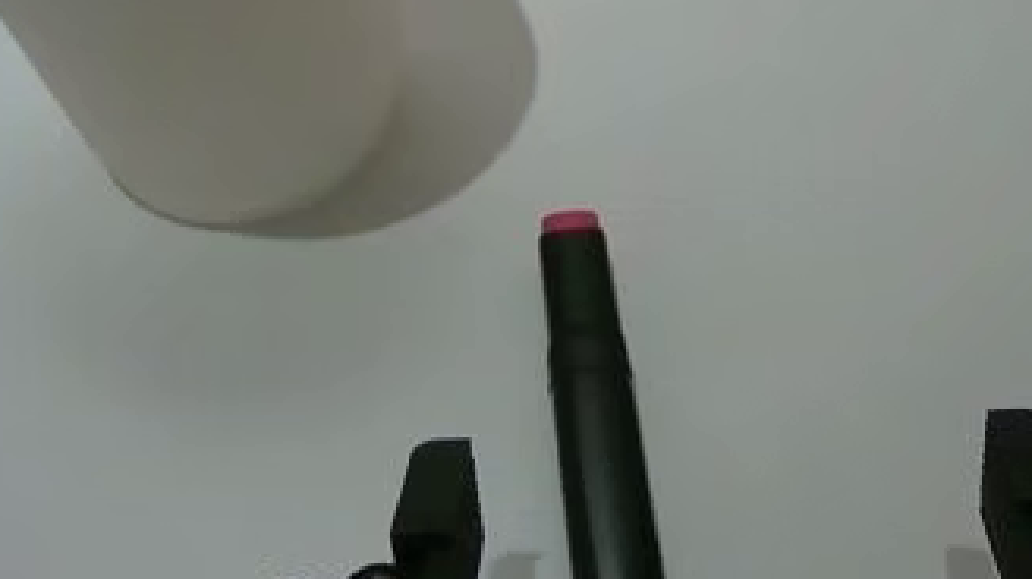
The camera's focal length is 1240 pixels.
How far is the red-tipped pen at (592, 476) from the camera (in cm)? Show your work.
True size ≈ 1.5 cm
Opposite edges: (563, 481), (646, 467)
Apparent size = √((646 − 563)² + (481 − 467)²) = 84 px
Depth = focal length × true size / apparent size = 1240 × 1.5 / 84 = 22.1 cm
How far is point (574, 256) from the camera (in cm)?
24.4
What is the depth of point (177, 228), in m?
0.26
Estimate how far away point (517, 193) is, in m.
0.27
